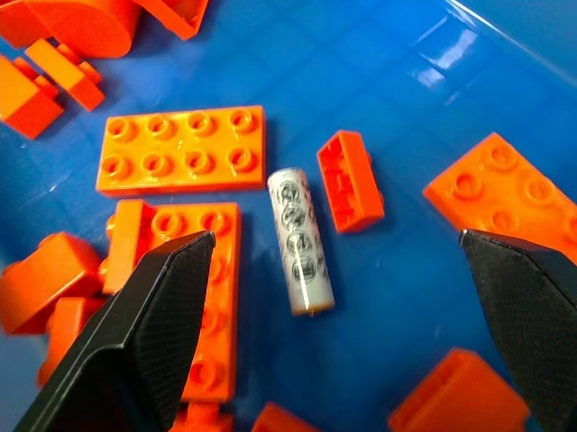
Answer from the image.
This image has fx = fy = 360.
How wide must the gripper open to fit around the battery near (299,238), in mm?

14 millimeters

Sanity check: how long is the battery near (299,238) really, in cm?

4.8 centimeters

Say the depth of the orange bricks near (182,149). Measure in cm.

13.0 centimeters

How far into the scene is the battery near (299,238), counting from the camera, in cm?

11.4 centimeters

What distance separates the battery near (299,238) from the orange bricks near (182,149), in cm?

5.5 centimeters

